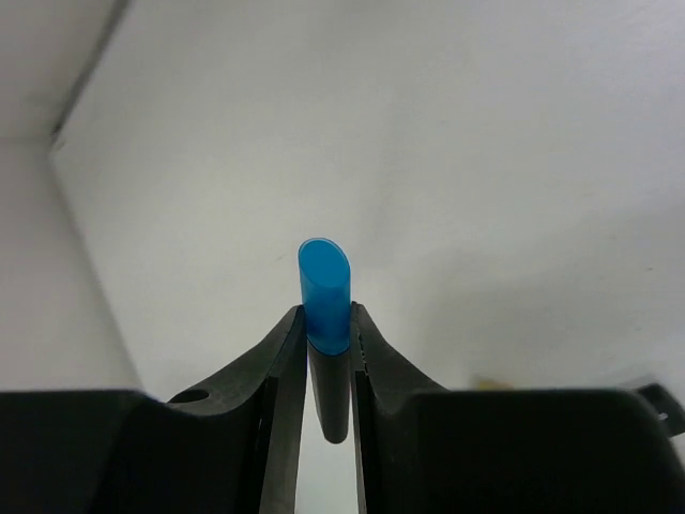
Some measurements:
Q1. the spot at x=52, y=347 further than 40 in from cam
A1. Nope.

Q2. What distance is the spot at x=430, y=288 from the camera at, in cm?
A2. 26.6 cm.

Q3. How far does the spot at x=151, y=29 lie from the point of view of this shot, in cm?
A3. 36.7 cm.

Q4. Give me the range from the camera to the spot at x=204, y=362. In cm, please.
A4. 46.4 cm.

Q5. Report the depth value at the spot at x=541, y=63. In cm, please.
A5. 19.7 cm.

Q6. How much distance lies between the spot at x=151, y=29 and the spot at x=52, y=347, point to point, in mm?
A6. 460 mm.

